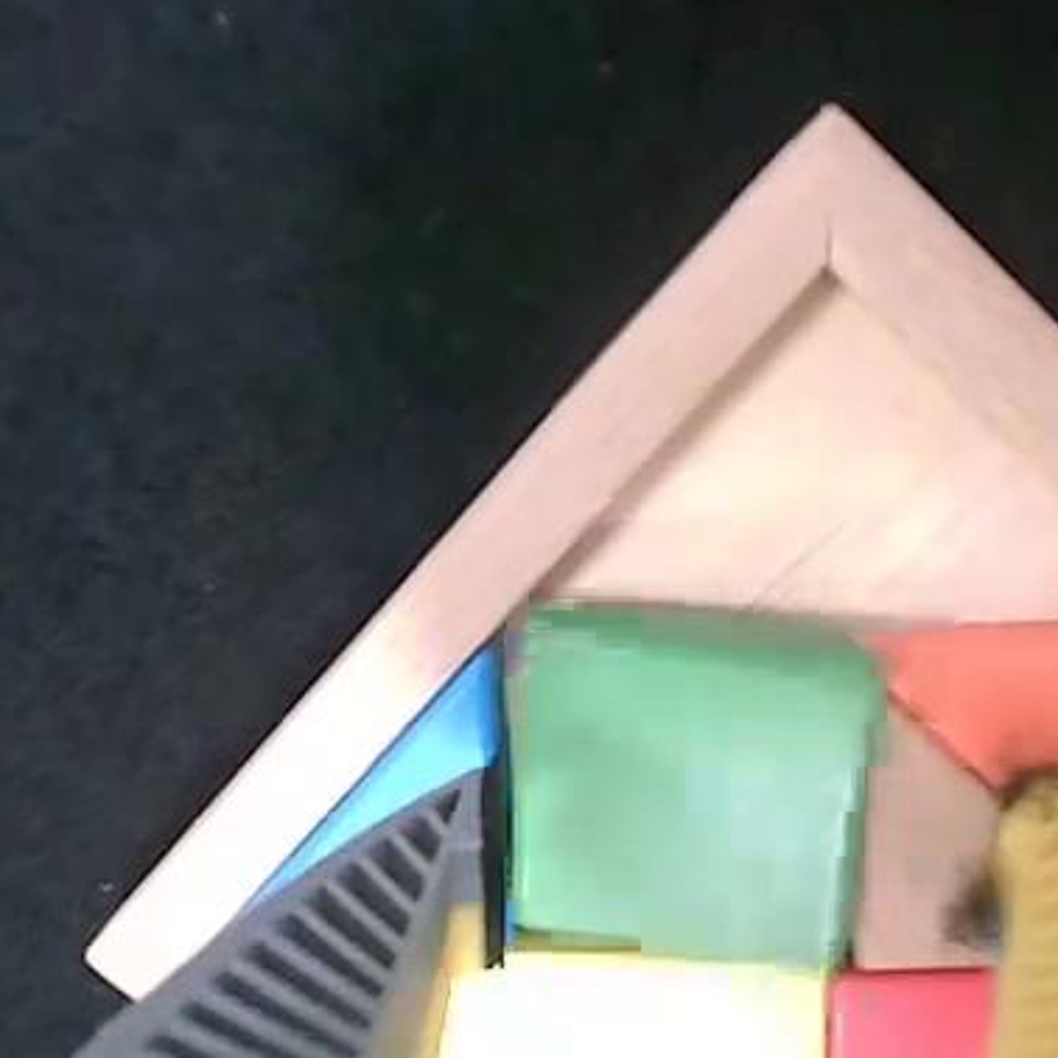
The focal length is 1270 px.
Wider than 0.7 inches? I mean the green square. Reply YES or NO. YES.
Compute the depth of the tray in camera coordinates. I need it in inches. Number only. 4.3
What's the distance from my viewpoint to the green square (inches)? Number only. 5.0
